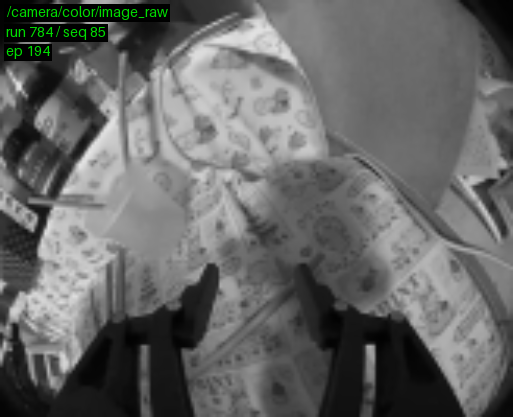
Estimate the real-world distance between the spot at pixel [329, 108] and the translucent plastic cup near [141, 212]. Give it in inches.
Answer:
9.1 inches
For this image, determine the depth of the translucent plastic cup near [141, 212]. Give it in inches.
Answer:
6.7 inches
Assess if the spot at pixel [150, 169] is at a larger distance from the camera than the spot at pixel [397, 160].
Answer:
yes
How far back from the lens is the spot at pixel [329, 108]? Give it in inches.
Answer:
7.5 inches
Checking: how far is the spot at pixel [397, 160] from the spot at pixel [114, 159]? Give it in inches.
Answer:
12.0 inches
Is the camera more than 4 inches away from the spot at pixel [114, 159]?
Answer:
yes
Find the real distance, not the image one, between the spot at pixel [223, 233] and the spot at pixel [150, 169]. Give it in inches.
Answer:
5.2 inches
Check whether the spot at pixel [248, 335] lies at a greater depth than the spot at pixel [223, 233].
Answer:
no
